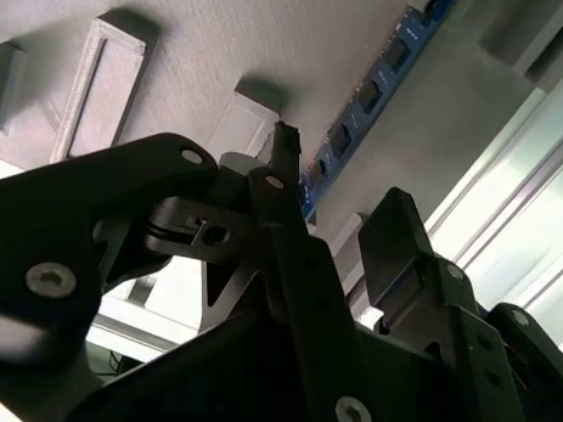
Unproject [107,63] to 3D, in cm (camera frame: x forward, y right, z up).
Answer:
(15.7, -5.6, 4.7)

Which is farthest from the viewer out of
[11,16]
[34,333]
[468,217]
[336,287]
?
[468,217]

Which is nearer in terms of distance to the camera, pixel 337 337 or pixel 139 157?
pixel 337 337

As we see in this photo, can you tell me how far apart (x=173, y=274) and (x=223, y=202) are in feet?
0.413

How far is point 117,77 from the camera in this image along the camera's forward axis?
6.26 inches

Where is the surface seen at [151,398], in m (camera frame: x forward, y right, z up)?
(0.062, -0.017, -0.024)

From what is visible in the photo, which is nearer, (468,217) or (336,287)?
(336,287)

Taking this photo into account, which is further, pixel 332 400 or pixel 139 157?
pixel 139 157

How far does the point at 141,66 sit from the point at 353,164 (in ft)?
0.267

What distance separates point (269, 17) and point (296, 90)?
0.025m

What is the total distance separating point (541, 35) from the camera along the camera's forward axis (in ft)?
0.432

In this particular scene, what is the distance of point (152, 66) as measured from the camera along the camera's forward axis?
0.544 ft

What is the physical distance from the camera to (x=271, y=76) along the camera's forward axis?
0.540ft

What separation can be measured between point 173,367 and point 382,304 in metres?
0.079

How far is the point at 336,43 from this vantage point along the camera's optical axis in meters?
0.158

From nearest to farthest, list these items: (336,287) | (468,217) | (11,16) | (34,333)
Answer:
(34,333)
(336,287)
(11,16)
(468,217)

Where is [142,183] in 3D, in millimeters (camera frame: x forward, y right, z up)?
(93, -26, 5)

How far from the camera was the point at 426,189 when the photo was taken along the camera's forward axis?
18.4 cm

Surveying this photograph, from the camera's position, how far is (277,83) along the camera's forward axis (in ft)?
0.544

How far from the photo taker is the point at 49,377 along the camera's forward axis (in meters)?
0.066

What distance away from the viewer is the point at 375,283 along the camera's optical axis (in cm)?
13.8

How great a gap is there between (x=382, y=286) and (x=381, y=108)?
0.170ft
